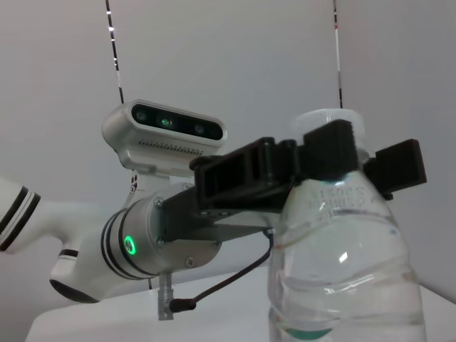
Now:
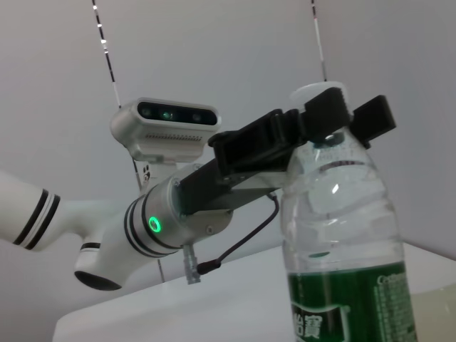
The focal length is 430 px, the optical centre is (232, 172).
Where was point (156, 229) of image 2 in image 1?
[131, 250]
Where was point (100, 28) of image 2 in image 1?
[109, 16]
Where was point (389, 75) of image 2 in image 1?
[409, 96]
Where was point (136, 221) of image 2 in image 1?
[112, 238]
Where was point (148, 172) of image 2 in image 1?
[136, 182]
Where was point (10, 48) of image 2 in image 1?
[12, 29]
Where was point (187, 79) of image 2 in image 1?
[195, 79]
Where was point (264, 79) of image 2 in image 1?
[276, 86]
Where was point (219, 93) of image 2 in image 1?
[227, 97]
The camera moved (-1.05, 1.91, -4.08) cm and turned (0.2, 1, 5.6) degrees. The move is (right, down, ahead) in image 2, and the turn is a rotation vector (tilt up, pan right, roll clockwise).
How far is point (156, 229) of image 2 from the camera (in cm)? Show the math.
Match in image 1: (131, 250)
Lens distortion: small
With the camera's turn undone = (131, 250) rotated by (-0.2, -1, -5.6) degrees = (131, 262)
Disparity in y = 262 - 229 = 33 px
Pixels from centre = 262 - 172 = 90 px
Depth = (focal length * move down - pixels from centre * move ahead) / disparity = (430 * 1.91 - 90 * (-4.08)) / 33 = (821.3 - (-367.2)) / 33 = 1188.5 / 33 = 36.0 cm
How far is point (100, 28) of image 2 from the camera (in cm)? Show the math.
Match in image 1: (109, 16)
Lens distortion: small
With the camera's turn undone = (109, 16) rotated by (-0.2, -1, -5.6) degrees = (86, 30)
Disparity in x = 86 - 100 = -14 px
Pixels from centre = 86 - 232 = -146 px
Depth = (focal length * move right - pixels from centre * move ahead) / disparity = (430 * (-1.05) - (-146) * (-4.08)) / (-14) = (-451.5 - 595.68) / (-14) = -1047.18 / (-14) = 74.8 cm
